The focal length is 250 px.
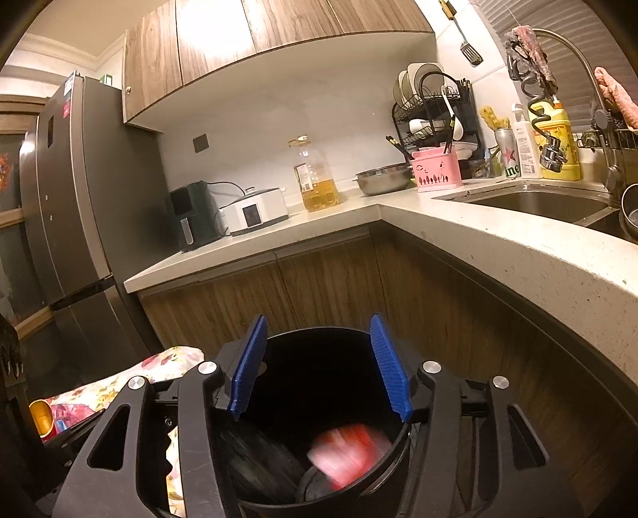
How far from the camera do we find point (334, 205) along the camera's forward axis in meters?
1.034

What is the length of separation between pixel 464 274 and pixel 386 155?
104.3 cm

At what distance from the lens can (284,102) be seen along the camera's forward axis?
110.0 cm

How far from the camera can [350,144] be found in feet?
3.823

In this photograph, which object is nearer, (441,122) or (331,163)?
(441,122)

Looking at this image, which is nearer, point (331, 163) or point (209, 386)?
point (209, 386)

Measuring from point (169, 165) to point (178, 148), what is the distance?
114mm

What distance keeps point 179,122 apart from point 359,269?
4.251 ft

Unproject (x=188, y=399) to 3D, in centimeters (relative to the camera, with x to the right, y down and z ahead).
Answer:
(-4.0, 4.3, 6.0)

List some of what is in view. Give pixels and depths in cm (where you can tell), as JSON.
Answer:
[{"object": "counter", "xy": [518, 255], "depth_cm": 15.7}, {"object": "white cooker", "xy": [255, 211], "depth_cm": 94.0}, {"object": "metal bowl", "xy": [383, 181], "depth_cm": 98.8}, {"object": "wooden cupboards", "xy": [331, 287], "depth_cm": 77.4}, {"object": "black bag", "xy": [255, 454]}, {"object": "yellow soap bottle", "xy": [558, 140]}]

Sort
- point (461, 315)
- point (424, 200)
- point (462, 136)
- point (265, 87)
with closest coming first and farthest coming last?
point (461, 315) → point (424, 200) → point (462, 136) → point (265, 87)

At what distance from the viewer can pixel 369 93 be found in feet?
3.549

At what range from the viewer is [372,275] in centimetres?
76.3

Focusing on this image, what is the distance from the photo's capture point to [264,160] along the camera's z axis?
1.183m

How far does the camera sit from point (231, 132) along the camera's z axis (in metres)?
1.141

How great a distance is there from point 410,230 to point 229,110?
1.201 meters

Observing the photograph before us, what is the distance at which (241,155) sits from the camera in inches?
46.28

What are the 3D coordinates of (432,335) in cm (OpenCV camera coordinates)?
(27.5, 17.9, 52.9)
